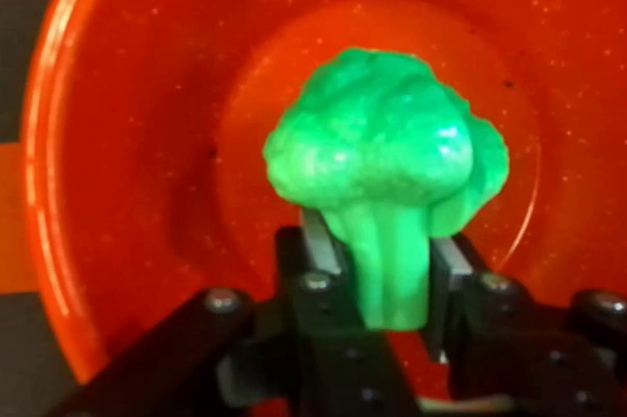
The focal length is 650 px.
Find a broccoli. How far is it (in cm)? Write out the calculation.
Position in the image: (383, 156)
Endpoints: (334, 235), (462, 98)
Apparent size = sqrt((462 - 334)^2 + (235 - 98)^2) = 187 px
Physical size ≈ 3.9 cm
Distance = focal length * physical size / apparent size = 650 * 3.9 / 187 = 13.6 cm
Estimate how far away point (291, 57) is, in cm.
17.3
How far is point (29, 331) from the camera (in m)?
0.189
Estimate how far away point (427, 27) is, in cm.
17.4
